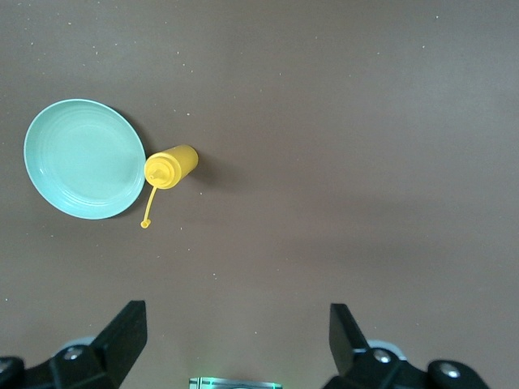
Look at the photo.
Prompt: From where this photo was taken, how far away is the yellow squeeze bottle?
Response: About 0.388 m.

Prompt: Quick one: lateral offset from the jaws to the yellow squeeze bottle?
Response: 0.102 m left.

